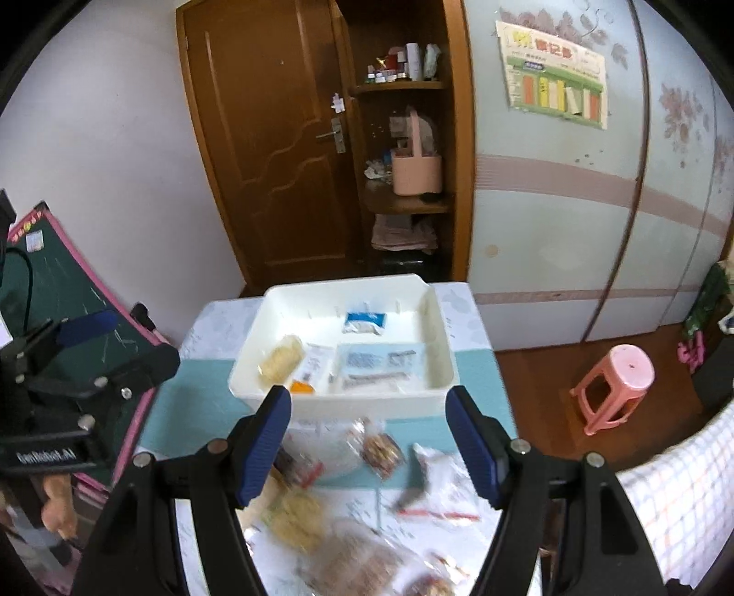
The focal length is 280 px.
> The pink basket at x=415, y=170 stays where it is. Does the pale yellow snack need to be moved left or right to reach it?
Right
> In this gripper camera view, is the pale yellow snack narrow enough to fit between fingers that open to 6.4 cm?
Yes
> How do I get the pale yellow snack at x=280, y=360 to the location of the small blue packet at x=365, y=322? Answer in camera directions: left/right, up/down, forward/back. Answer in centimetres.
Right: 13.1 cm, then up: 5.7 cm, then forward: 9.4 cm
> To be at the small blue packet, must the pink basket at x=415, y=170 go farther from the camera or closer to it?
Closer
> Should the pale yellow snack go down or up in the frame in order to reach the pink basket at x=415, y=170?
Up
